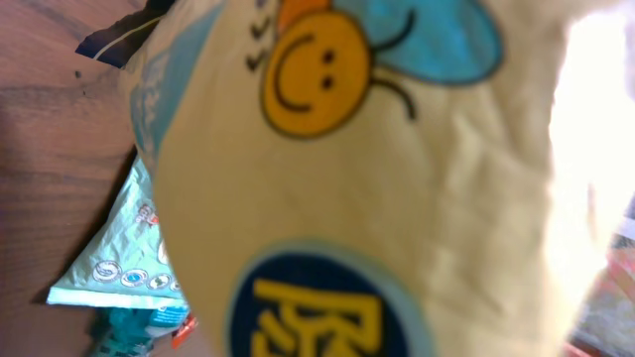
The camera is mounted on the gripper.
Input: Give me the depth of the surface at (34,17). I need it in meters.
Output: around 0.120 meters
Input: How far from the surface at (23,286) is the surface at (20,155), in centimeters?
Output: around 7.7 centimeters
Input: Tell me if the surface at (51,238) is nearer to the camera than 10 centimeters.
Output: no
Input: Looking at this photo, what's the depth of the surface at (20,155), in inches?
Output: around 5.4 inches
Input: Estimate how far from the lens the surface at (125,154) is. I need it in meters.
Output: around 0.183 meters
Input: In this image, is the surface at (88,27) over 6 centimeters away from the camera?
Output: yes
